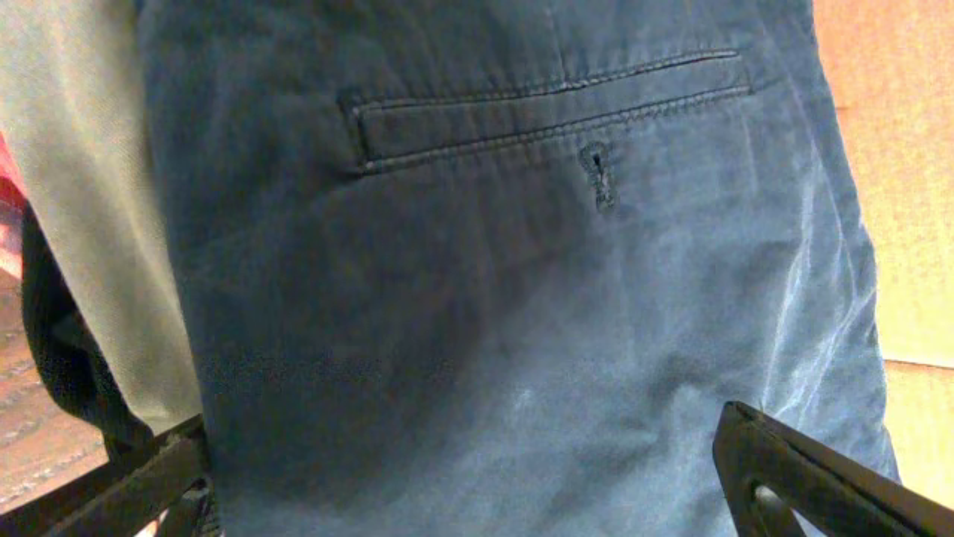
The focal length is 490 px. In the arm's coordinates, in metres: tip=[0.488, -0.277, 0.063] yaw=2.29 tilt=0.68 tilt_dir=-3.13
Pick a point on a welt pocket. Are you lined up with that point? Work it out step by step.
Welt pocket: at (415, 129)
Where the gripper would land, going straight down: (429, 420)
Error right in the picture ≈ -0.004 m
Error up in the picture ≈ 0.070 m
Picture right, in the arm's axes = (cos(yaw), sin(yaw)) = (cos(2.29), sin(2.29)) = (-0.659, 0.752)
Picture up, in the arm's axes = (-sin(yaw), cos(yaw)) = (-0.752, -0.659)
Move = error right · picture right + error up · picture up = -0.004 · (-0.659, 0.752) + 0.070 · (-0.752, -0.659) = (-0.050, -0.049) m
Target = tip + move = (0.488, -0.277) + (-0.050, -0.049) = (0.438, -0.326) m
Distance to move = √((-0.050)² + (-0.049)²) = 0.070 m
Lined up (within 0.02 m)? 0.070 ≥ 0.02, so no
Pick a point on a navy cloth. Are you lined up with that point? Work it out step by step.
Navy cloth: at (522, 245)
Where the gripper would land, going straight down: (429, 420)
Error right in the picture ≈ 0.028 m
Error up in the picture ≈ 0.044 m
Picture right, in the arm's axes = (cos(yaw), sin(yaw)) = (cos(2.29), sin(2.29)) = (-0.659, 0.752)
Picture up, in the arm's axes = (-sin(yaw), cos(yaw)) = (-0.752, -0.659)
Move = error right · picture right + error up · picture up = 0.028 · (-0.659, 0.752) + 0.044 · (-0.752, -0.659) = (-0.052, -0.008) m
Target = tip + move = (0.488, -0.277) + (-0.052, -0.008) = (0.436, -0.285) m
Distance to move = √((-0.052)² + (-0.008)²) = 0.053 m
Lined up (within 0.02 m)? 0.053 ≥ 0.02, so no
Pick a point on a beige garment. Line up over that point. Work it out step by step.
Beige garment: at (70, 75)
Where the gripper would land, going straight down: (429, 420)
Error right in the picture ≈ -0.072 m
Error up in the picture ≈ 0.071 m
Picture right, in the arm's axes = (cos(yaw), sin(yaw)) = (cos(2.29), sin(2.29)) = (-0.659, 0.752)
Picture up, in the arm's axes = (-sin(yaw), cos(yaw)) = (-0.752, -0.659)
Move = error right · picture right + error up · picture up = -0.072 · (-0.659, 0.752) + 0.071 · (-0.752, -0.659) = (-0.006, -0.101) m
Target = tip + move = (0.488, -0.277) + (-0.006, -0.101) = (0.482, -0.378) m
Distance to move = √((-0.006)² + (-0.101)²) = 0.101 m
Lined up before moving (within 0.02 m)? 0.101 ≥ 0.02, so no
